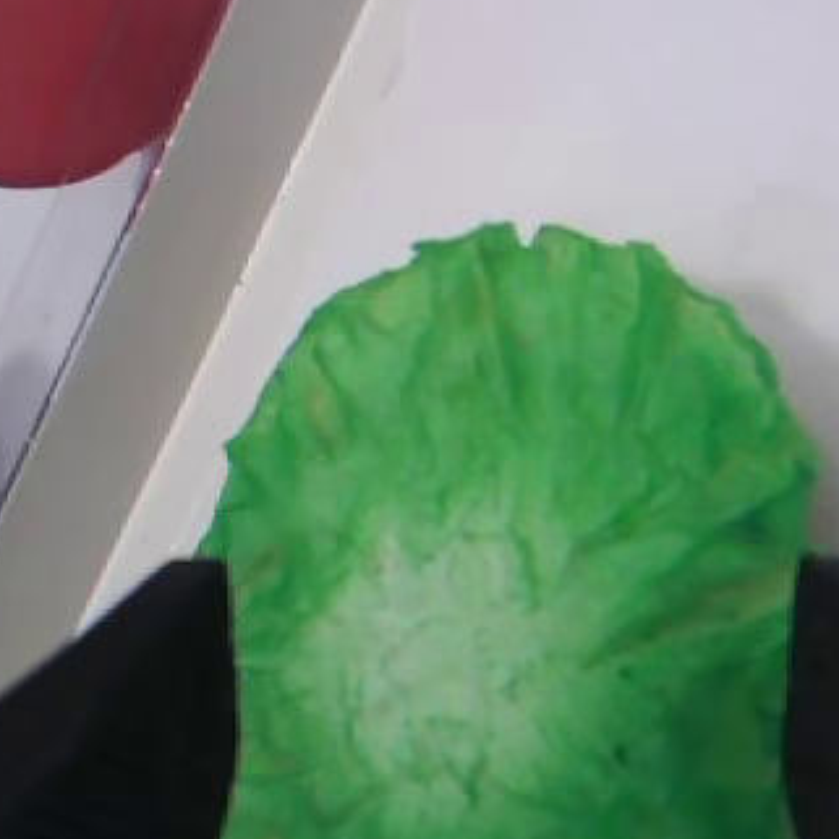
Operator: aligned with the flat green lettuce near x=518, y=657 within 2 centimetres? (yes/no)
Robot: no
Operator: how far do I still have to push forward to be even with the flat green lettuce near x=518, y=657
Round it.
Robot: 2 inches
